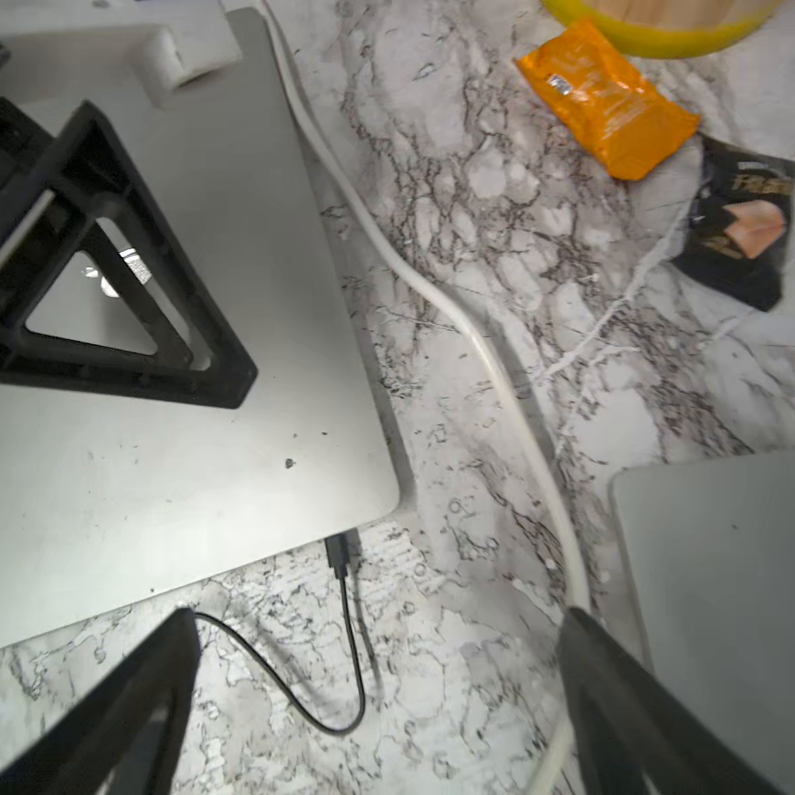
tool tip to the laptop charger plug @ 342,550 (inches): 4.2
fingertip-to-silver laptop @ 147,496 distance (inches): 6.1
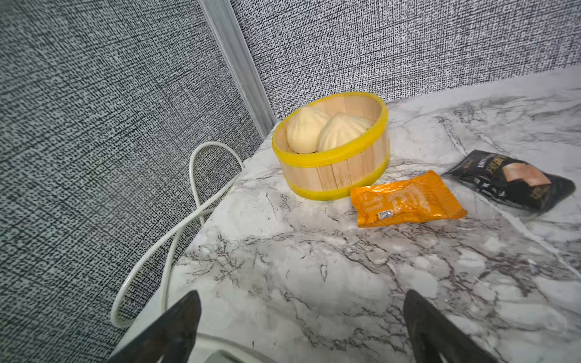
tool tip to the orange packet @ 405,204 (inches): 5.7
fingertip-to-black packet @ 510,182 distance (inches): 8.0
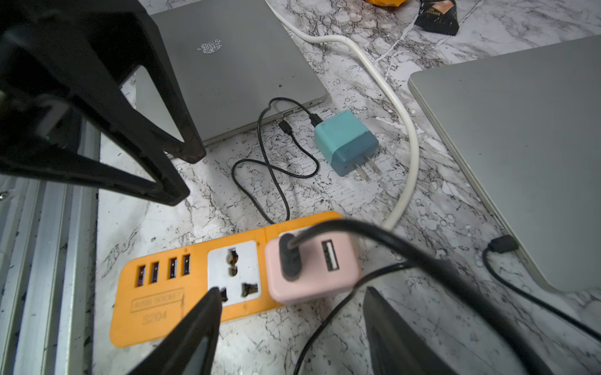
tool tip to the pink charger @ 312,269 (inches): 0.7
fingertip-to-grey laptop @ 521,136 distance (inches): 9.6
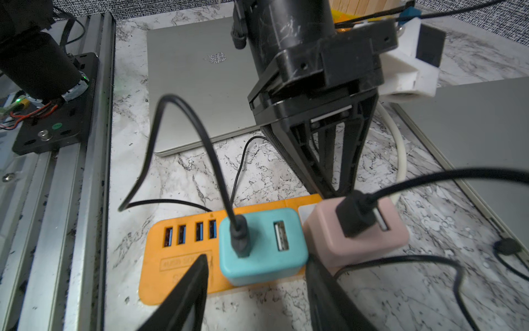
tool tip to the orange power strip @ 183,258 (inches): 2.3
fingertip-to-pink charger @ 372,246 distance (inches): 2.1
